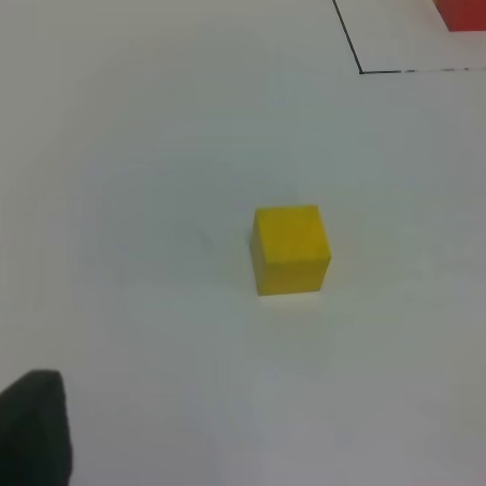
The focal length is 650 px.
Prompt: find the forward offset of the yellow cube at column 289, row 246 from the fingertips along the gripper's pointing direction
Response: Approx. 240 mm.

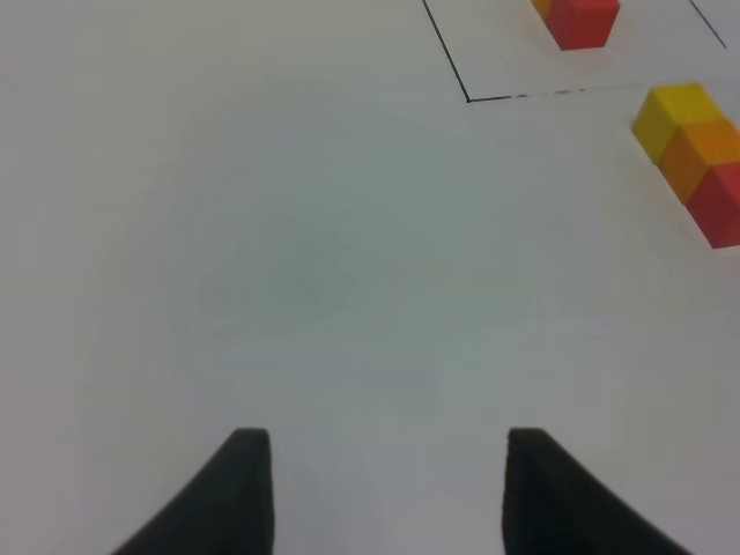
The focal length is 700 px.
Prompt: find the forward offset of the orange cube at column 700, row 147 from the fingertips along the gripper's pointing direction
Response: Approx. 365 mm.

